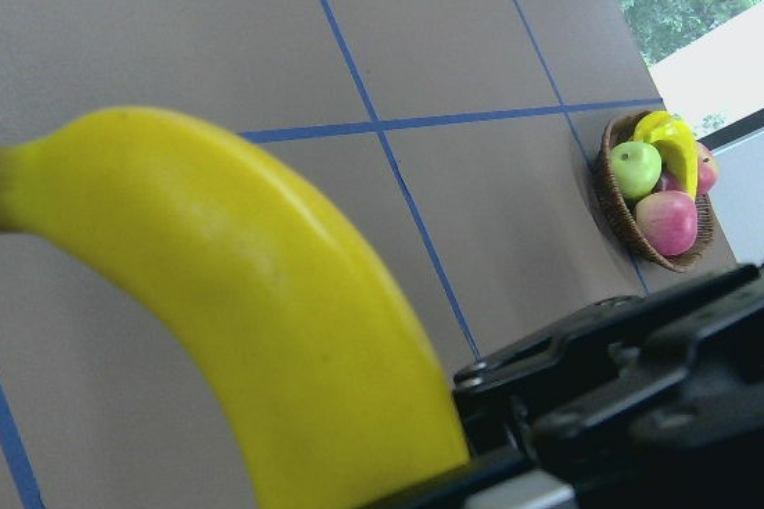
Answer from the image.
Moving straight from the camera at a steady speed, which of the banana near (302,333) or the red apple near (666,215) would be reached sooner?
The banana
Suppose someone exchanges the positions of the banana and the red apple; where would the banana sit relative to the red apple in the photo, right or left?
Right
Using top-left origin pixel coordinates, which of the red apple or the banana has the maximum vertical coordinate?
The banana
Which has less clearance from the photo's bottom edge, the banana or the red apple?
The banana
Would moving the gripper leftward in the image take it from the red apple toward the banana?
Yes
